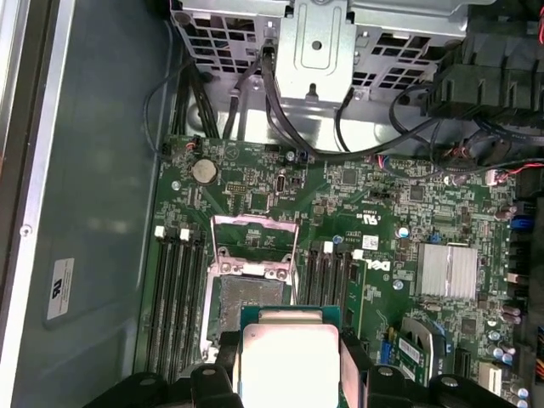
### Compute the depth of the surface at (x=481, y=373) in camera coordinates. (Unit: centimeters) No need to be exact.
27 cm

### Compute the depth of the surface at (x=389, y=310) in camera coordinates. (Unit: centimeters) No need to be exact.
28 cm

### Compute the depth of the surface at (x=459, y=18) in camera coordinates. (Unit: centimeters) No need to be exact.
21 cm

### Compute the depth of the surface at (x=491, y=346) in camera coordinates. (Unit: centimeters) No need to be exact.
27 cm

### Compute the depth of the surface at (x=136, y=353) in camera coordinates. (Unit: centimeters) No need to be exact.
28 cm

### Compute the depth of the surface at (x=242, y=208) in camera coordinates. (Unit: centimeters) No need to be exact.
29 cm

